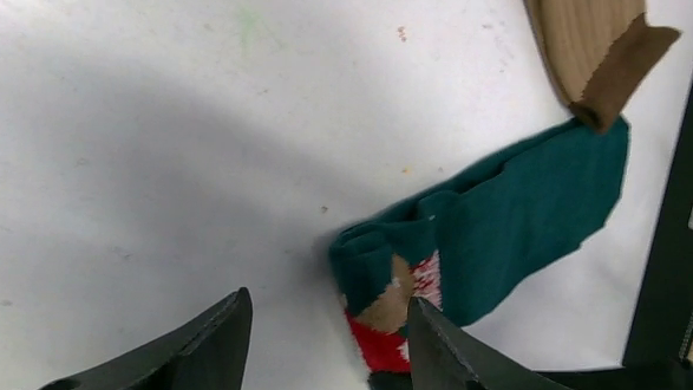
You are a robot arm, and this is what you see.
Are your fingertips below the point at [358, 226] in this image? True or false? true
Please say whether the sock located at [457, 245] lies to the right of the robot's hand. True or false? true
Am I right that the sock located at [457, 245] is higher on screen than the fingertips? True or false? true
